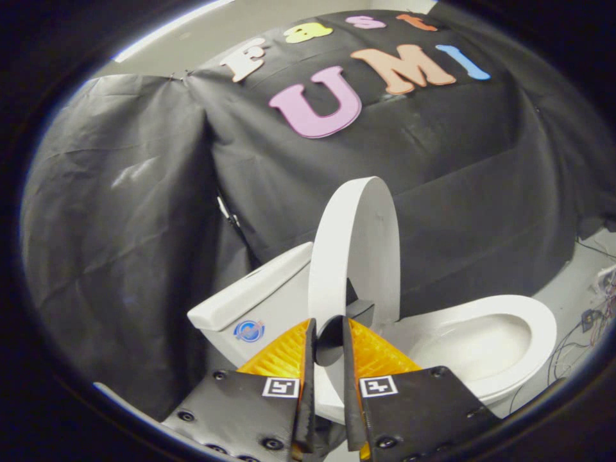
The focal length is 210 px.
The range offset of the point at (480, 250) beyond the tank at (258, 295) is 24.5 cm.
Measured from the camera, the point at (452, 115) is 46.8 cm away.
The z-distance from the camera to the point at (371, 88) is 52.5 cm.
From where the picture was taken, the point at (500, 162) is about 45.3 cm away.
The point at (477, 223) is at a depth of 52.8 cm.
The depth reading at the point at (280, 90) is 62.2 cm.
